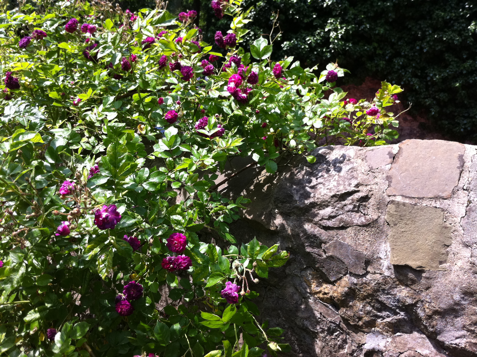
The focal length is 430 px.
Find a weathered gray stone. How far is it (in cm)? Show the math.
Pixel: (426, 169)
Edges: (389, 180), (462, 157)
Span in the image = √((462 - 389)² + (180 - 157)²) = 77 px
Actual span ≈ 22.0 cm
Distance = focal length · actual span / span in the image = 430 · 22.0 / 77 = 122.9 cm
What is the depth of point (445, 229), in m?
1.162
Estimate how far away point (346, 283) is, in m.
1.224
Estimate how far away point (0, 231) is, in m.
0.999
